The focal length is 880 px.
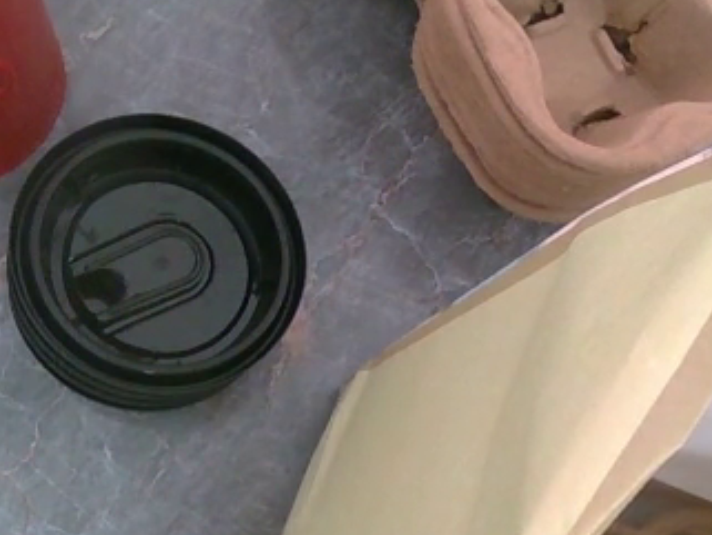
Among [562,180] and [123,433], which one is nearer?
[562,180]

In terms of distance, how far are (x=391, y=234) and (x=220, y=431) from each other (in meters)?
0.104

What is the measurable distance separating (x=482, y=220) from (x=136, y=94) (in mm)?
147

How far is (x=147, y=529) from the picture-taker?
0.312m

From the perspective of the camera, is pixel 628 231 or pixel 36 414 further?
pixel 36 414

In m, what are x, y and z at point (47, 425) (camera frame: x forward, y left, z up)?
(0.317, 0.109, -0.057)

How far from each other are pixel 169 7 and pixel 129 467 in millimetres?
184

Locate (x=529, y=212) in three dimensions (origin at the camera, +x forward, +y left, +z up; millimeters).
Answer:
(317, -63, 20)

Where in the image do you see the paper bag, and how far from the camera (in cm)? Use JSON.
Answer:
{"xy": [564, 405], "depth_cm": 9.2}

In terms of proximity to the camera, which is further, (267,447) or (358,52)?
(358,52)

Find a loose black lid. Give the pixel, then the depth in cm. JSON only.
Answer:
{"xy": [158, 260], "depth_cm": 29.7}

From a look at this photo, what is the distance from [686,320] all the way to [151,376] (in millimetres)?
215

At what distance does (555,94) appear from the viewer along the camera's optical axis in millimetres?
330

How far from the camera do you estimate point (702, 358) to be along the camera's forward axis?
7.8cm

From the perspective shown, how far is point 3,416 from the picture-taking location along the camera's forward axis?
31.6 centimetres

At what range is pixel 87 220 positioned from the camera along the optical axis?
11.56 inches

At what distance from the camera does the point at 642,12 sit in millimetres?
327

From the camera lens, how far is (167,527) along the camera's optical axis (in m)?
0.314

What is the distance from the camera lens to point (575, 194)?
0.295 m
